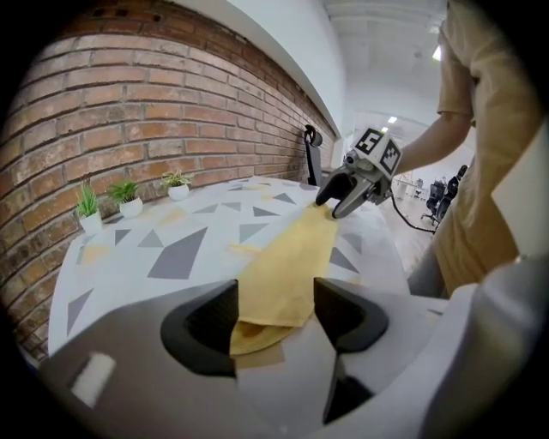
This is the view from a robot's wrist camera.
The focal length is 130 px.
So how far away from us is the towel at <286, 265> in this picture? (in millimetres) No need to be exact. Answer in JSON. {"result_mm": 125}
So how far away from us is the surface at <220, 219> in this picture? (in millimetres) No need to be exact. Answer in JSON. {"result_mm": 250}
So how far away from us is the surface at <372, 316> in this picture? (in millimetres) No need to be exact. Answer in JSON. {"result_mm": 38}
